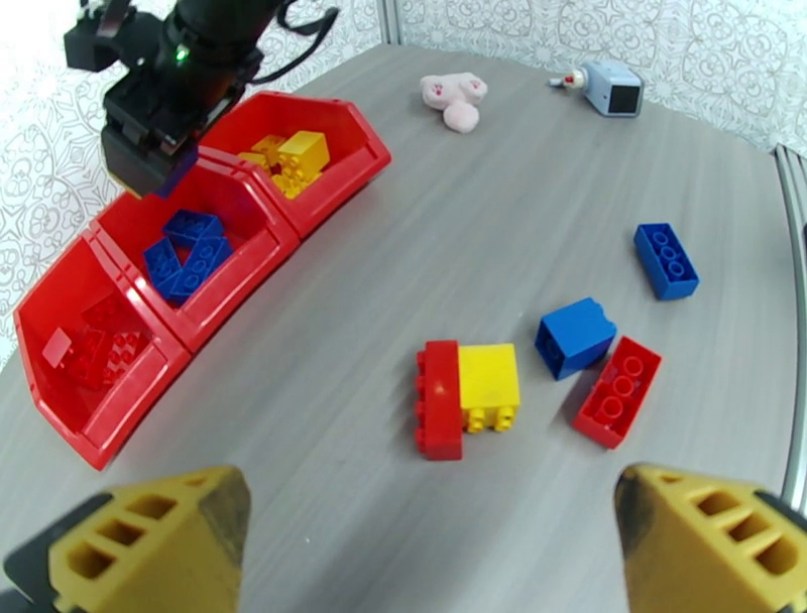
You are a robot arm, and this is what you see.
Operator: In a depth image where larger numbers mean farther from the camera, which would have the larger value, the blue block near 671,273 or the pink plush toy?
Robot: the pink plush toy
Operator: Swiping the red studded plastic brick near 609,411 away from the gripper: right or left, from the camera's view?
Robot: right
Operator: Cropping in from just one edge, from which edge, top or bottom, would the yellow brick near 488,371 survive longer than the blue block near 671,273?
Robot: top
Operator: With a dark bar growing down from the image's top, would the red studded plastic brick near 609,411 stay uncovered longer than the blue block near 671,273?
Robot: yes
Operator: Viewed in portrait after a clockwise quarter-turn, does the red studded plastic brick near 609,411 lie toward the bottom or top?
Robot: bottom
Operator: Which way would a fan aimed from the pink plush toy at the blue block near 671,273 push the air, left or right as seen by the camera?
Robot: right
